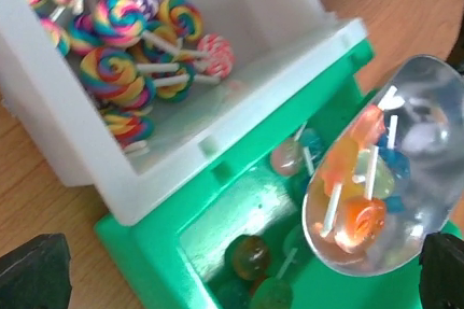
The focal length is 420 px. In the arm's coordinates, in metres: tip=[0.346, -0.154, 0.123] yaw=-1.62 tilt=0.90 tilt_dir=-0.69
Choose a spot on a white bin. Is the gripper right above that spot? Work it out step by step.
White bin: at (262, 2)
Where the gripper would land: (172, 250)
Gap right in the picture ≈ 0.085 m
Gap up in the picture ≈ 0.132 m
Picture right, in the arm's axes = (cos(yaw), sin(yaw)) = (cos(-1.62), sin(-1.62)) = (-0.049, -0.999)
Picture up, in the arm's axes = (-sin(yaw), cos(yaw)) = (0.999, -0.049)
Move = gap right × picture right + gap up × picture up = 0.085 × (-0.049, -0.999) + 0.132 × (0.999, -0.049) = (0.128, -0.091) m
Goal = tip + move = (0.346, -0.154) + (0.128, -0.091) = (0.474, -0.245) m
Length of the move = √(0.128² + (-0.091)²) = 0.157 m
Lined up (within 0.02 m)? 0.157 ≥ 0.02, so no
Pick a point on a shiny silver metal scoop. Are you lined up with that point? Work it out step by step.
Shiny silver metal scoop: at (434, 104)
Where the gripper would land: (172, 250)
Gap right in the picture ≈ 0.128 m
Gap up in the picture ≈ 0.060 m
Picture right, in the arm's axes = (cos(yaw), sin(yaw)) = (cos(-1.62), sin(-1.62)) = (-0.049, -0.999)
Picture up, in the arm's axes = (-sin(yaw), cos(yaw)) = (0.999, -0.049)
Move = gap right × picture right + gap up × picture up = 0.128 × (-0.049, -0.999) + 0.060 × (0.999, -0.049) = (0.054, -0.131) m
Goal = tip + move = (0.346, -0.154) + (0.054, -0.131) = (0.400, -0.285) m
Length of the move = √(0.054² + (-0.131)²) = 0.142 m
Lined up (within 0.02 m)? 0.142 ≥ 0.02, so no
